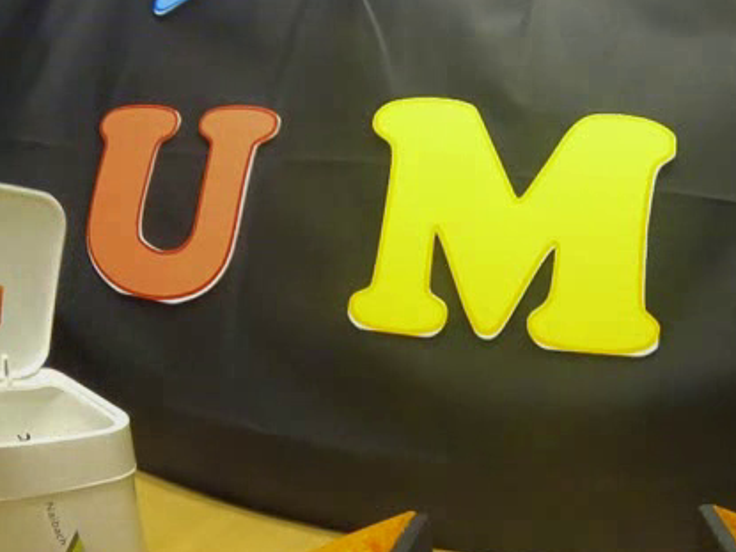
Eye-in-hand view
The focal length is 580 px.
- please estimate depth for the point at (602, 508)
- Approx. 638 millimetres
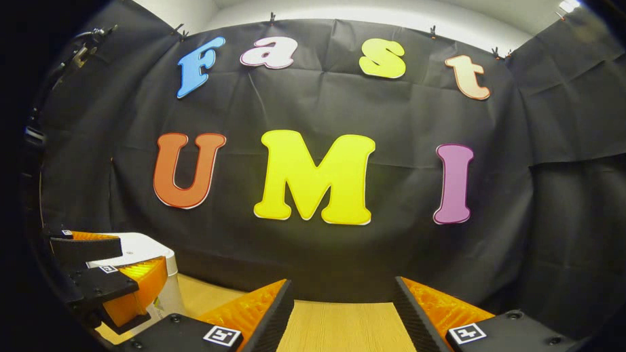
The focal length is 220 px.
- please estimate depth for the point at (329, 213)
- Approx. 668 millimetres
